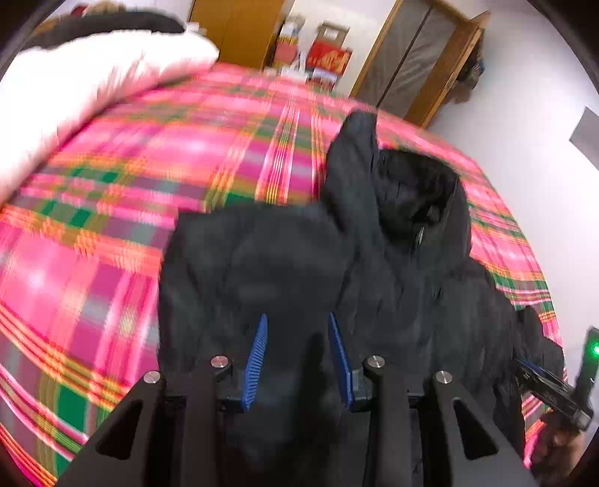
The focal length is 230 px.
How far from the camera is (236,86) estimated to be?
1.778 ft

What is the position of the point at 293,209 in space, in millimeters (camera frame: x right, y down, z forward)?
(-2, -45, 219)

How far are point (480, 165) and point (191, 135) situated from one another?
198.8 centimetres

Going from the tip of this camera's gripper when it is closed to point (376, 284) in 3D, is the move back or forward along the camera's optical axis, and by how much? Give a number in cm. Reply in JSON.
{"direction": "forward", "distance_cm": 7.6}

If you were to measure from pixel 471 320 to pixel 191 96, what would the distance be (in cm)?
71.8

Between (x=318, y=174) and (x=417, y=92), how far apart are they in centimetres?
292.8

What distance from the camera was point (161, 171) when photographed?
0.817 feet

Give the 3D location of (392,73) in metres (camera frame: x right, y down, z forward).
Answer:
(1.137, -2.151, 1.886)

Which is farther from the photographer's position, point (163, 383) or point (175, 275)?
point (175, 275)

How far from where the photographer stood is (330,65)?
1.653 metres

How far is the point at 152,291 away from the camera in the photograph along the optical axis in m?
0.171

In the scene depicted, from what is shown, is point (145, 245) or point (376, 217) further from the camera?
point (376, 217)

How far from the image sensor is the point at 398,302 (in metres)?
0.208

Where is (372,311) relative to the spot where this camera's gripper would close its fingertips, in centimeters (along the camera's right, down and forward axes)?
(6.8, 1.3, 6.3)

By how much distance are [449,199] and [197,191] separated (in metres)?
0.350

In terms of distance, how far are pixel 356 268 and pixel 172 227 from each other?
0.613ft

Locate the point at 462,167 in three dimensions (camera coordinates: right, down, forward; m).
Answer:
(0.686, -0.368, 0.714)

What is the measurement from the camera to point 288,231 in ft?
0.640

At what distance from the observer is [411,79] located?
74.39 inches

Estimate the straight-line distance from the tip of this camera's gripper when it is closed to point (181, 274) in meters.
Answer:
0.079

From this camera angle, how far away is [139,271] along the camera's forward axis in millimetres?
176

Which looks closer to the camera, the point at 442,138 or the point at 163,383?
the point at 163,383

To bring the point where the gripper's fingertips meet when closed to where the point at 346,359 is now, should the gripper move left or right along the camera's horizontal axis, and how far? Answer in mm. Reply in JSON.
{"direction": "right", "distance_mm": 19}

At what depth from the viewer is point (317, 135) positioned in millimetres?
440

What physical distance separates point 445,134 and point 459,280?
2.367 m

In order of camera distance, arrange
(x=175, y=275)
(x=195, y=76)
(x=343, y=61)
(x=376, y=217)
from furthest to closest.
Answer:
(x=343, y=61), (x=195, y=76), (x=376, y=217), (x=175, y=275)

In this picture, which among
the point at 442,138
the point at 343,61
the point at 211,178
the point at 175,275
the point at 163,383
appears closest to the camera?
the point at 163,383
